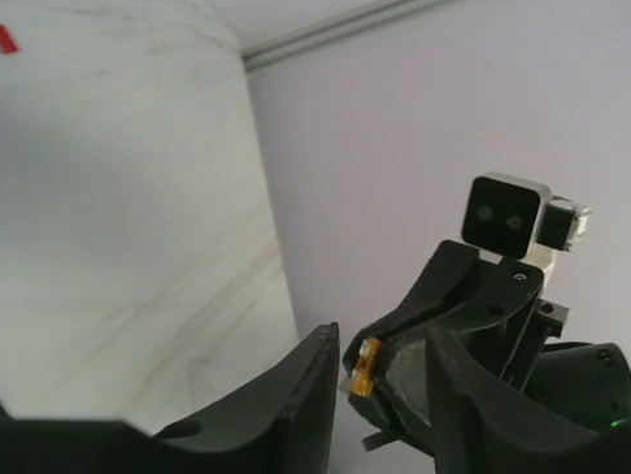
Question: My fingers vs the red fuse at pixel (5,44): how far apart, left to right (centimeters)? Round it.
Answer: Probably 26 cm left.

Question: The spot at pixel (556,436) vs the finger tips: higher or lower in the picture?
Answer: The spot at pixel (556,436) is lower in the picture.

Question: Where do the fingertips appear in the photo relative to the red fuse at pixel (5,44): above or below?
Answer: The fingertips appear below the red fuse at pixel (5,44) in the photo.

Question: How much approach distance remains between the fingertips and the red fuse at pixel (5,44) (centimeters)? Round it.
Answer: 27 cm more.

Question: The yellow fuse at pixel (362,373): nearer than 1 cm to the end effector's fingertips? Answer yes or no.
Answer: no

